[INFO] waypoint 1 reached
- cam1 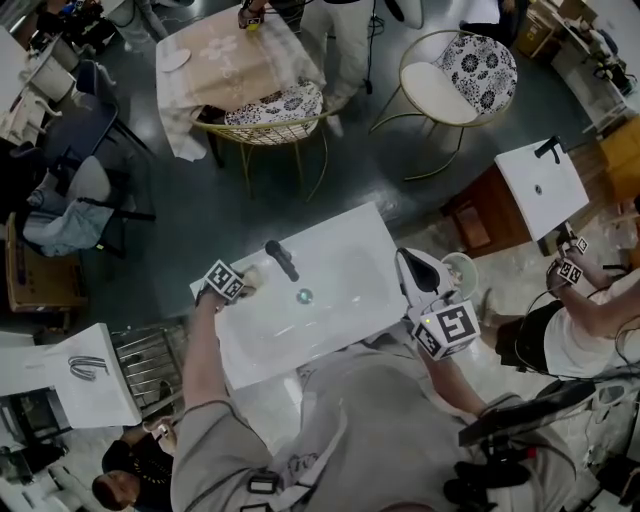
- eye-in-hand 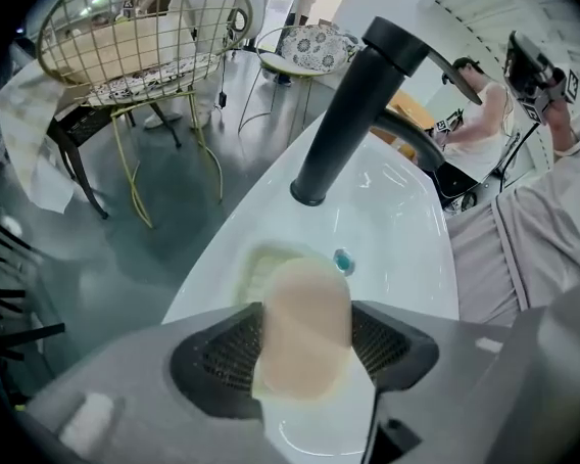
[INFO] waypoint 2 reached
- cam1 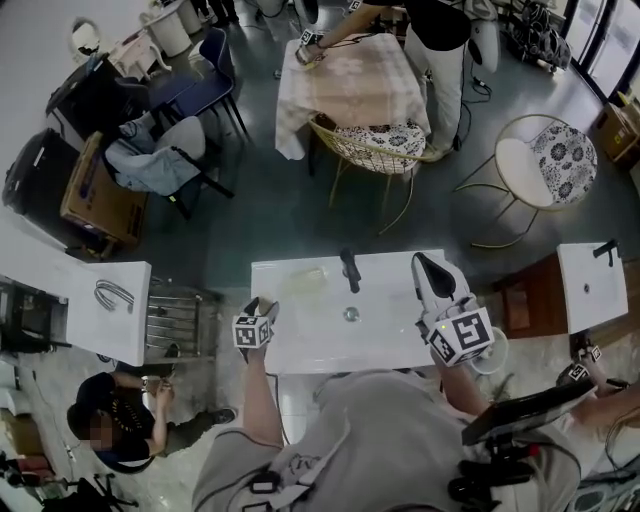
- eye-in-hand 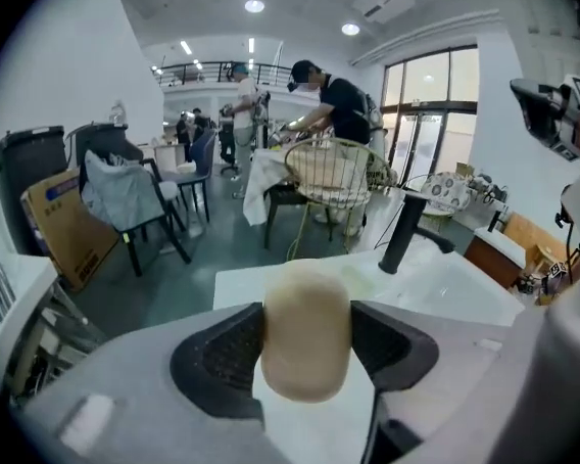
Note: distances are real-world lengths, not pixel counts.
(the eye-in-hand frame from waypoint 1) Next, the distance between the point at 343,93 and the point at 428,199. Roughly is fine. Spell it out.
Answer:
three hundred ninety-five millimetres
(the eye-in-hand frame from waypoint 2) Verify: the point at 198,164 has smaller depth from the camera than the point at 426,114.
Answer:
yes
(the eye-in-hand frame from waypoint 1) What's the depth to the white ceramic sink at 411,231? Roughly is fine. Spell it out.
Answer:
two hundred seventy-four millimetres
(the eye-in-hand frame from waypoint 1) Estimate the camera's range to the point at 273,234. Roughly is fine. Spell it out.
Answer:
one hundred fifty-seven millimetres
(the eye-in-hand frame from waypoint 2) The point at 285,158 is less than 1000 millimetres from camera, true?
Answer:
yes
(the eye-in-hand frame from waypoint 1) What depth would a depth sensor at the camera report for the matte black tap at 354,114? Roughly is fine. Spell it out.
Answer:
ninety-five millimetres
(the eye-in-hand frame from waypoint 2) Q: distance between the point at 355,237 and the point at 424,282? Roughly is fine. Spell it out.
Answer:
one thousand one hundred twenty-six millimetres
